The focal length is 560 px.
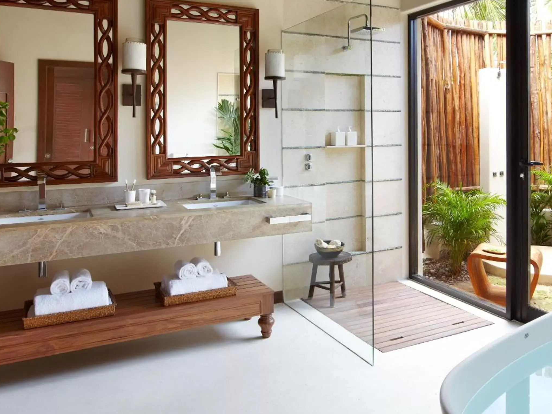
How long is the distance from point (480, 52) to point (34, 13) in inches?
118

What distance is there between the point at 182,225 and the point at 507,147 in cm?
223

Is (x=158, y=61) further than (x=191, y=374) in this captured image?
Yes

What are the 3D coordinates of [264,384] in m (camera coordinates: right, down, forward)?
(-0.06, 0.95, 3.01)

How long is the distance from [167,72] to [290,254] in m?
1.53

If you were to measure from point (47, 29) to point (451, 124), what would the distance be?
2935 mm

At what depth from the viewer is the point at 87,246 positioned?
3064 mm

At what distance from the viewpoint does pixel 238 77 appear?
3.98 m

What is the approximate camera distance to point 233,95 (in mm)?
3964

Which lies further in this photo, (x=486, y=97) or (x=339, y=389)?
(x=486, y=97)

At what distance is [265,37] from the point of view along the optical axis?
4080 millimetres

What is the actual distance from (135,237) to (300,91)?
1505mm

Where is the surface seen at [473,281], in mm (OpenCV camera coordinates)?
(1492, 559, 4171)

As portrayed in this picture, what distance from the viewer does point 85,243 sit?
306cm

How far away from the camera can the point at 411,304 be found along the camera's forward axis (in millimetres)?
4233

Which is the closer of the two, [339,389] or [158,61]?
[339,389]

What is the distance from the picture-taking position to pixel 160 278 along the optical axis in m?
3.92

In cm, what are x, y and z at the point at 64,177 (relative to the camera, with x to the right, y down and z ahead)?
(-133, -19, 357)

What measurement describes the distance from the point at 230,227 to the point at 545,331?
1.81m

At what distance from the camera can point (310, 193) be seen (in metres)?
3.82

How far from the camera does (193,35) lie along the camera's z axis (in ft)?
12.6
